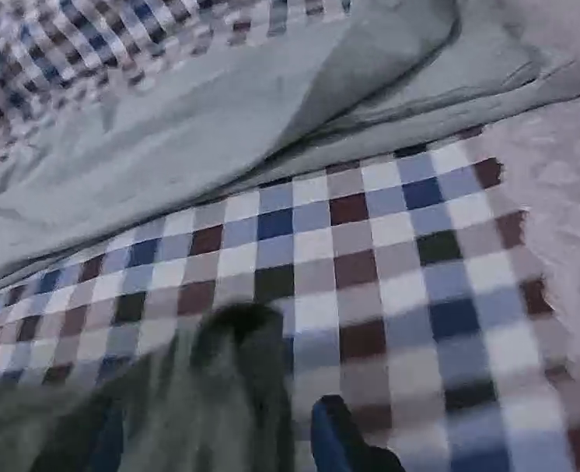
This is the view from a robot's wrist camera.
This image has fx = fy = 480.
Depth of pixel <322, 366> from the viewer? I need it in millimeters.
251
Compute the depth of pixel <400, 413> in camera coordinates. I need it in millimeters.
215
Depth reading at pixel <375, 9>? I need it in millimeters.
396
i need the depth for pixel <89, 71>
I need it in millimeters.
756
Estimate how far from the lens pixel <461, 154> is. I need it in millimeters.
326
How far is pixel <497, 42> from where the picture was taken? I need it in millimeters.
370
